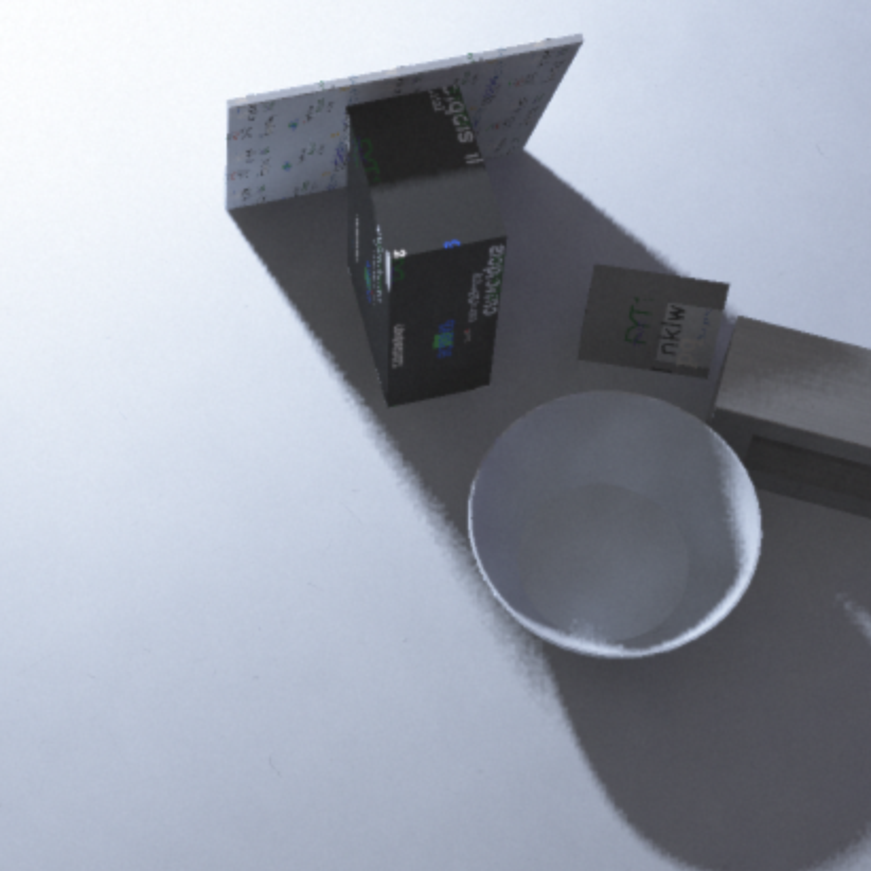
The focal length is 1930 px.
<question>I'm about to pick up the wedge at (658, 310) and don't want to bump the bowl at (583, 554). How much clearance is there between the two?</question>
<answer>5.2 cm.</answer>
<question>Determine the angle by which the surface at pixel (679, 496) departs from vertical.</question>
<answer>35 degrees.</answer>
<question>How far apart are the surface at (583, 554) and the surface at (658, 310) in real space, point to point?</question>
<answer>10.9 cm.</answer>
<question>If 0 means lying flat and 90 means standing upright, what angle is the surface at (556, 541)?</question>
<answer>0 degrees.</answer>
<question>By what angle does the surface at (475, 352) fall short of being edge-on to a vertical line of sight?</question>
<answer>0 degrees.</answer>
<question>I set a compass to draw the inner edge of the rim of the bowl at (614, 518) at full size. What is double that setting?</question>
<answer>11.1 cm.</answer>
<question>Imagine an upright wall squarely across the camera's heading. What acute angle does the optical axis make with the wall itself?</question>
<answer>28 degrees.</answer>
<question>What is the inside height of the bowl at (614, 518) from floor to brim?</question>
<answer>4.0 cm.</answer>
